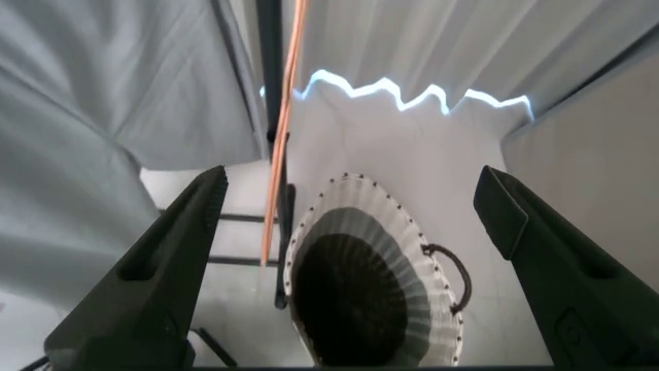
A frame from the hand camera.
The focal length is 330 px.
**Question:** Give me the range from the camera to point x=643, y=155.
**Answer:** 87.3cm

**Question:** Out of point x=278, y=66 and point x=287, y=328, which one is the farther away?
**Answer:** point x=287, y=328

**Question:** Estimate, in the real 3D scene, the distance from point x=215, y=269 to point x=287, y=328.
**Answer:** 29.7cm

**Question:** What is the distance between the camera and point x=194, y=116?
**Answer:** 57.1cm

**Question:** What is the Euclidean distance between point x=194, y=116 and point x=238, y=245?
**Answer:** 62.9cm

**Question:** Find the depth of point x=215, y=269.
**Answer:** 107.4cm

